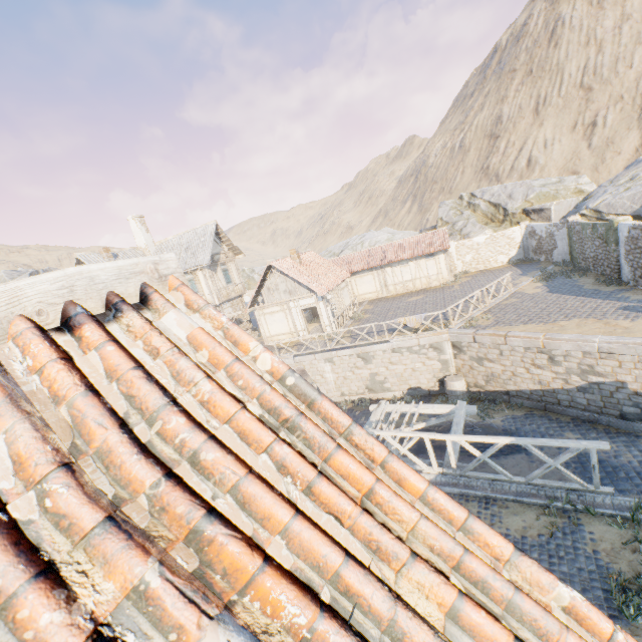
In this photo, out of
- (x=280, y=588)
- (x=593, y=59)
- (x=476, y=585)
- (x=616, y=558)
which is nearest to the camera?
(x=280, y=588)

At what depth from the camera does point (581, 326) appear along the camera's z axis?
13.0 meters

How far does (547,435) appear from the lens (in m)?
12.3

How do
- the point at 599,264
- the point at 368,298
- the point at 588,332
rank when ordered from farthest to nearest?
the point at 368,298, the point at 599,264, the point at 588,332

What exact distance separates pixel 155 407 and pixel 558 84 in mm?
72571

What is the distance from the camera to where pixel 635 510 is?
18.2 feet

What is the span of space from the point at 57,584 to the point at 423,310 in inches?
878

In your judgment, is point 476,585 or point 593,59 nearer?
point 476,585

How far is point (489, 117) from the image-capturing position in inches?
2410

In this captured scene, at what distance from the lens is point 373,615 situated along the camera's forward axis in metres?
1.05

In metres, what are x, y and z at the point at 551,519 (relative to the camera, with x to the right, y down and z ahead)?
(4.25, 3.66, 5.93)

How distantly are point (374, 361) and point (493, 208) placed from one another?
24.0 metres

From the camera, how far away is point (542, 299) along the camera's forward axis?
17.3 m

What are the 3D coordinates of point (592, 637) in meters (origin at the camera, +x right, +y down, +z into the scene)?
(1.09, 1.27, 1.29)

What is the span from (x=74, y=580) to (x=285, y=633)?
23.5 inches

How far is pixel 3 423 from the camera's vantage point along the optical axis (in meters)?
1.01

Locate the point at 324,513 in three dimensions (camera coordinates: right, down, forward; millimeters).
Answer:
(14, 744, 1243)

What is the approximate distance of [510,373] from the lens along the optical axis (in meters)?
14.5

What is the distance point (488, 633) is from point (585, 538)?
21.0ft

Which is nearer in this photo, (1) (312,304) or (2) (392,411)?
(2) (392,411)

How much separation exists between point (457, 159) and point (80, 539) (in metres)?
75.6

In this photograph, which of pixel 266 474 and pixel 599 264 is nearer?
pixel 266 474

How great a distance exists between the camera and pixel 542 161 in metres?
45.3
